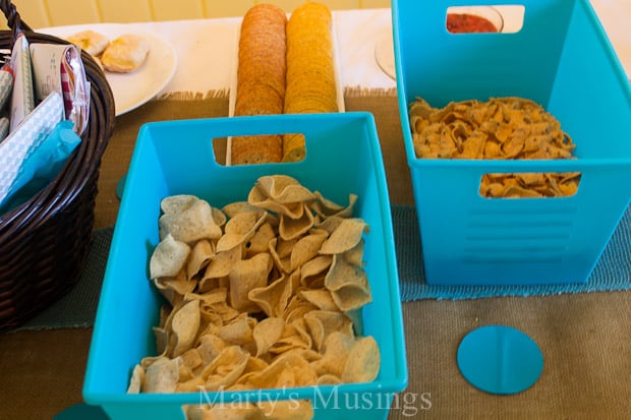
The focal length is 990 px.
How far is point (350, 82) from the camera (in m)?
1.290
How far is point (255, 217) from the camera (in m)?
0.999
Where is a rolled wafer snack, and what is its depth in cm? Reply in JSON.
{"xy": [261, 81], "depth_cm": 122.5}
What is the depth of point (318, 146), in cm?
101.2
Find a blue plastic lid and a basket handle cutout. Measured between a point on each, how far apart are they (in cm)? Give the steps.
Blue plastic lid: pixel (500, 359), depth ~ 97.3 cm
Basket handle cutout: pixel (529, 185), depth ~ 102.9 cm
Gap across the image ~ 17.8 cm
Depth gap = 102.9 - 97.3 = 5.6 cm
Straight-line distance = sqrt(gap across the image**2 + depth gap**2) = sqrt(17.8**2 + 5.6**2) = 18.7 cm
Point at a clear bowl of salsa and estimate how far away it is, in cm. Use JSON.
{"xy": [473, 19], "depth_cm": 129.9}
